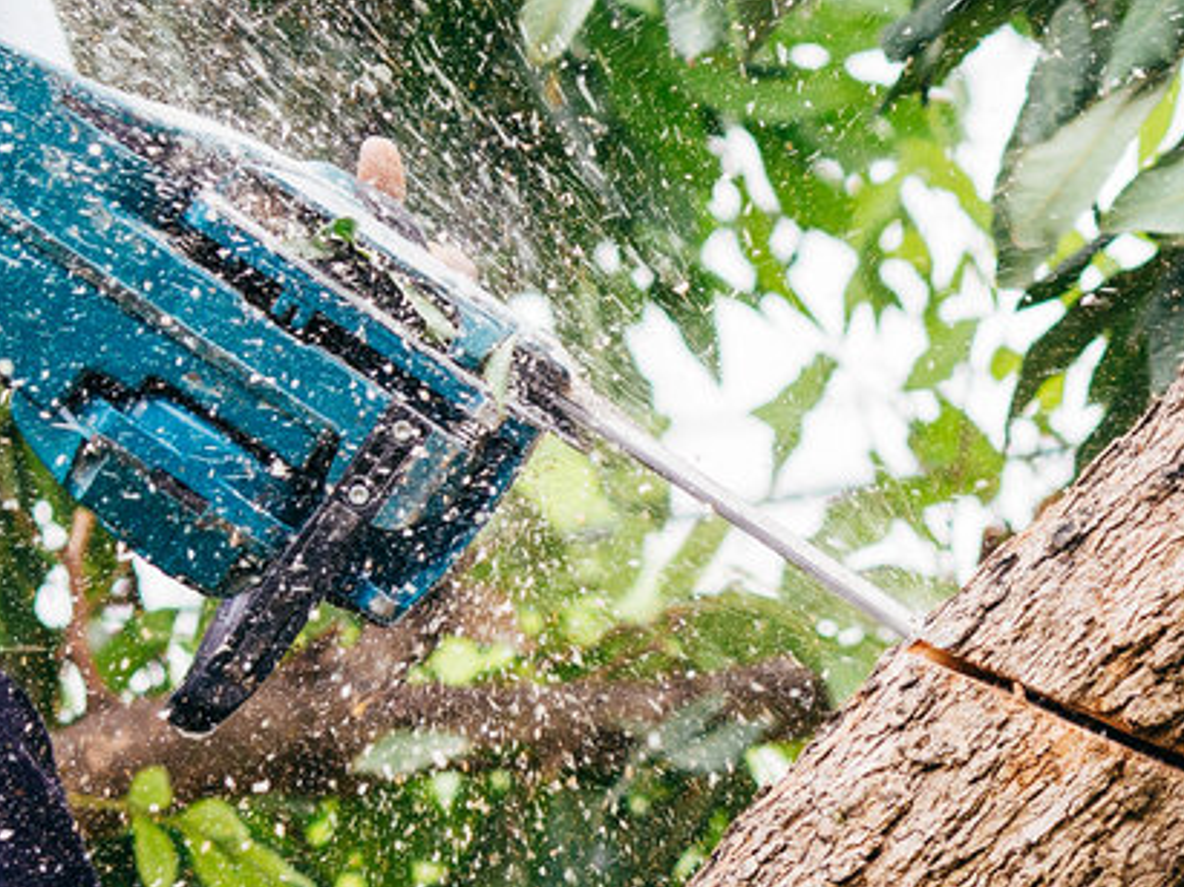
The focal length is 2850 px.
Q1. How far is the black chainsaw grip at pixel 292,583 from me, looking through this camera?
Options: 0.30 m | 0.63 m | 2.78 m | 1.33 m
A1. 1.33 m

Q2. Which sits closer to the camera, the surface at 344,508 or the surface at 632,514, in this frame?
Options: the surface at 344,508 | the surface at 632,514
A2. the surface at 344,508

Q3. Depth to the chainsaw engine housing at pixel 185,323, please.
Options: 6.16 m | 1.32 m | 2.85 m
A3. 1.32 m

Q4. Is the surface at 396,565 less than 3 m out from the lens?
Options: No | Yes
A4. Yes

